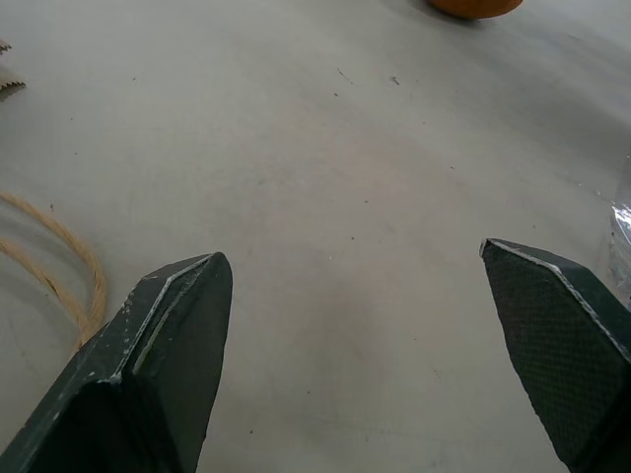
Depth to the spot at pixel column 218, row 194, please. 6.2 inches
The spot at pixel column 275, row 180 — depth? 6.7 inches
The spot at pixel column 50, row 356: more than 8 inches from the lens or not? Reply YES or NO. NO
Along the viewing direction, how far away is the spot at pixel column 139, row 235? 5.4 inches
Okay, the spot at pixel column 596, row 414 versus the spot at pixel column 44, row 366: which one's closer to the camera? the spot at pixel column 596, row 414
